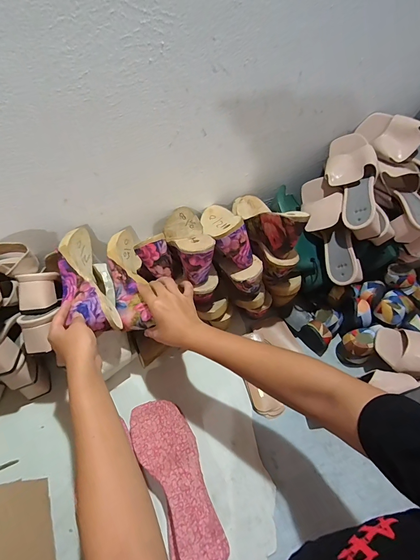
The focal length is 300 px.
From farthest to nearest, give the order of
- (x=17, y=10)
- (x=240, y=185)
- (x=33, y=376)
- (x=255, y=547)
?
1. (x=240, y=185)
2. (x=33, y=376)
3. (x=255, y=547)
4. (x=17, y=10)

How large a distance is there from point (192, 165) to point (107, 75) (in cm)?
21.3

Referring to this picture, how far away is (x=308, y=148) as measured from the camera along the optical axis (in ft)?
2.140

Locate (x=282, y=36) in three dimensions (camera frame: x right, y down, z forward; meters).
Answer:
(0.112, -0.377, 0.470)

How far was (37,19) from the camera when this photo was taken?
36.3 cm

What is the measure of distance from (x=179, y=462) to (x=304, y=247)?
0.454 m

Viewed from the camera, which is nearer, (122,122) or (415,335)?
(122,122)

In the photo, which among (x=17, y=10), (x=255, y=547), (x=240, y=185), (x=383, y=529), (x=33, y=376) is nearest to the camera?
(x=383, y=529)

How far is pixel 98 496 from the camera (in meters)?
0.313

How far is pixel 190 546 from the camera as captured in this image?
415mm

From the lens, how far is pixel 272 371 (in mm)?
383

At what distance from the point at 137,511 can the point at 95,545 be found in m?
0.048

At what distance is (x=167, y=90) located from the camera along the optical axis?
0.471 metres

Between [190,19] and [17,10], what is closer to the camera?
[17,10]

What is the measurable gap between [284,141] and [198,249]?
1.062ft

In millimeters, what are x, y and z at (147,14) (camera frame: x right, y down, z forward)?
(-81, -345, 393)

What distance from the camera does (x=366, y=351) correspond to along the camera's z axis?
23.23 inches

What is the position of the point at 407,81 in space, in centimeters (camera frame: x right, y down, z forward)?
(39.2, -39.4, 60.2)

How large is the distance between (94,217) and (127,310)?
0.718 ft

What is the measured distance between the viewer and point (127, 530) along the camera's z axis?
11.79 inches

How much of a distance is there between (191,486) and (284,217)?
1.446 ft

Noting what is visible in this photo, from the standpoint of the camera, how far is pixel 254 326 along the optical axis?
69.2cm

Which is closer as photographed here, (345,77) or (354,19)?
(354,19)
